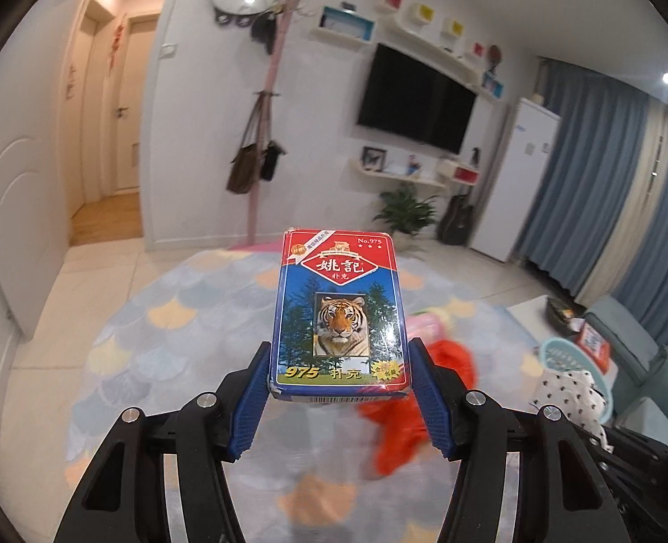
How far is the round table near (174, 322) from me, looking through this camera?
(a) 0.27 metres
(b) 0.17 metres
(c) 0.07 metres
(d) 0.11 metres
(a)

What distance separates point (538, 261) from the camera?
(a) 2.41 metres
(b) 1.24 metres
(c) 9.03 metres
(d) 4.66 metres
(a)

Of the two, point (161, 267) and point (437, 368), which one is farther back?
(a) point (437, 368)
(b) point (161, 267)
(b)

What is the depth value of point (458, 419)?
(a) 0.04 metres
(b) 0.07 metres
(b)

